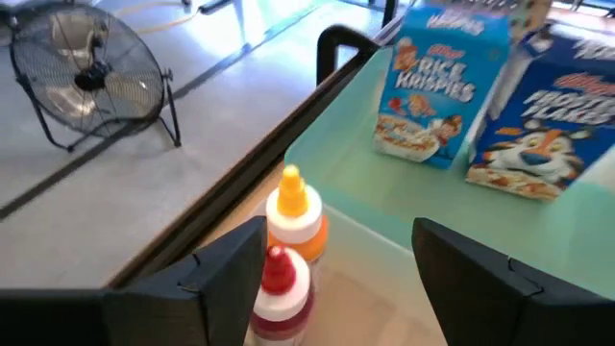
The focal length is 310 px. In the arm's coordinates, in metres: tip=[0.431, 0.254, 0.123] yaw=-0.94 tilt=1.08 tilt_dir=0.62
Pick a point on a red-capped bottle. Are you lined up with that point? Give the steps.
Red-capped bottle: pixel (279, 287)
Spot straight below the gripper: (324, 333)
Offset right in the image ≈ -0.023 m
Offset up in the image ≈ -0.006 m (measured parallel to the ground, though from here the point appears above the landing spot)
Image right, in the arm's axes = (cos(yaw), sin(yaw)) = (cos(-0.94), sin(-0.94)) = (0.590, -0.808)
Image up, in the arm's axes = (-sin(yaw), cos(yaw)) = (0.808, 0.590)
Move = offset right × image right + offset up × image up = -0.023 × (0.590, -0.808) + (-0.006) × (0.808, 0.590) = (-0.018, 0.015) m
New position = tip + move = (0.431, 0.254) + (-0.018, 0.015) = (0.413, 0.269) m
Length of the move = √((-0.018)² + 0.015²) = 0.023 m
Lined up (within 0.02 m)? 0.023 ≥ 0.02, so no
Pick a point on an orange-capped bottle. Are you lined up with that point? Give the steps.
Orange-capped bottle: pixel (292, 216)
Spot straight below the gripper: (324, 333)
Offset right in the image ≈ -0.018 m
Offset up in the image ≈ 0.023 m
Image right, in the arm's axes = (cos(yaw), sin(yaw)) = (cos(-0.94), sin(-0.94)) = (0.590, -0.808)
Image up, in the arm's axes = (-sin(yaw), cos(yaw)) = (0.808, 0.590)
Move = offset right × image right + offset up × image up = -0.018 × (0.590, -0.808) + 0.023 × (0.808, 0.590) = (0.008, 0.028) m
New position = tip + move = (0.431, 0.254) + (0.008, 0.028) = (0.439, 0.282) m
Length of the move = √(0.008² + 0.028²) = 0.029 m
Lined up (within 0.02 m)? 0.029 ≥ 0.02, so no
